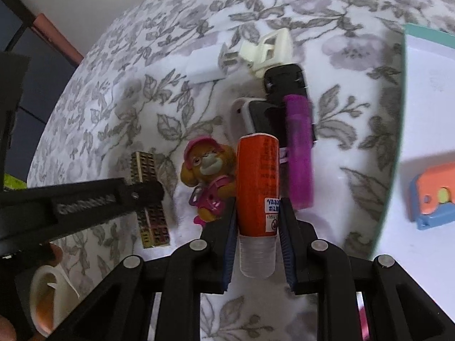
Q1. Which edge should a side-to-side scan start from, right or left, if the purple lighter at column 299, row 151 is meant to come after the pink-hatted toy dog at column 209, row 176?
A1. left

Q2. Suppose the picture is mirrored left-to-right. Is the pink-hatted toy dog at column 209, row 176 then to the right or left of the purple lighter at column 299, row 151?
A2. right

Q3. If you slide a sheet of paper up over the printed photo from its bottom edge, which of the purple lighter at column 299, row 151 or the black toy car at column 284, row 81 gets hidden first?
A3. the purple lighter

Q4. In pixel coordinates where y counts downward from the top row, which of the black toy car at column 284, row 81 or the purple lighter at column 299, row 151 has the smaller y value?
A4. the black toy car

